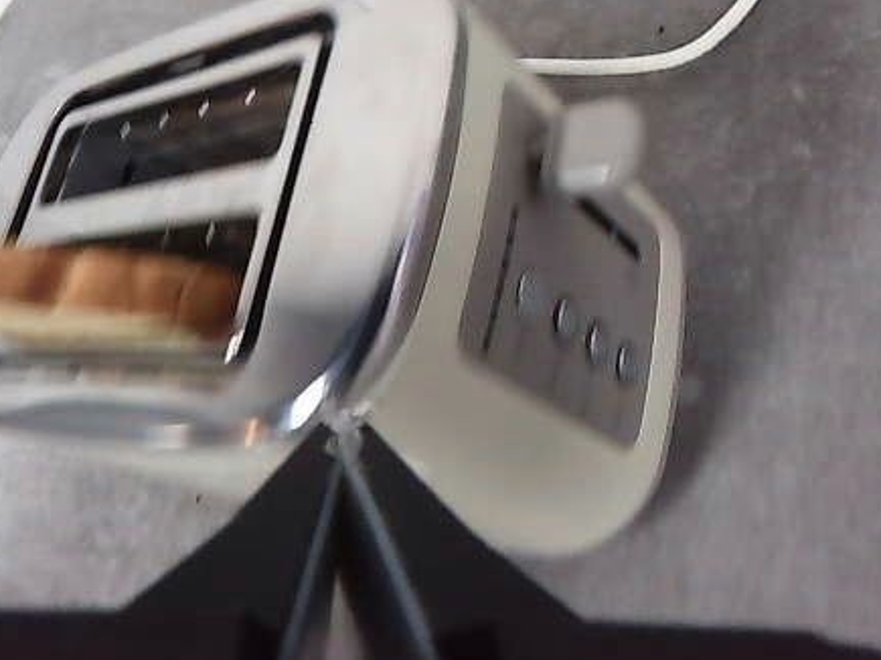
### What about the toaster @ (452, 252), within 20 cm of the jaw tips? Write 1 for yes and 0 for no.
1

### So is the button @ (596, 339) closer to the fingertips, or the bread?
It's the bread that's closer.

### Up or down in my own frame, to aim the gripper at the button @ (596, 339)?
The gripper should go down.

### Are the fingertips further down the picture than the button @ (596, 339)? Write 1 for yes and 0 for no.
1.

